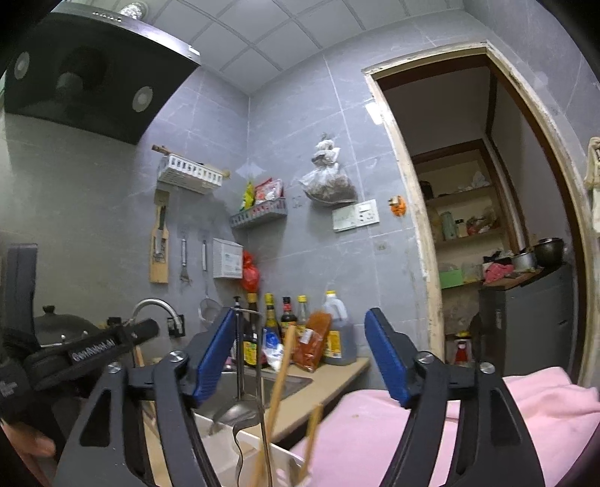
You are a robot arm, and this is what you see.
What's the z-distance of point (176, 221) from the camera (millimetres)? approximately 801 mm
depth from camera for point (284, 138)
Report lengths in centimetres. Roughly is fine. approximately 107 cm
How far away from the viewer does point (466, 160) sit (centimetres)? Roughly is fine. approximately 161 cm
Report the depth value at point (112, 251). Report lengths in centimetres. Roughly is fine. approximately 57 cm
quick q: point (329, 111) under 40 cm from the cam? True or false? false
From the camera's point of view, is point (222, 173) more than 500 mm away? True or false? true
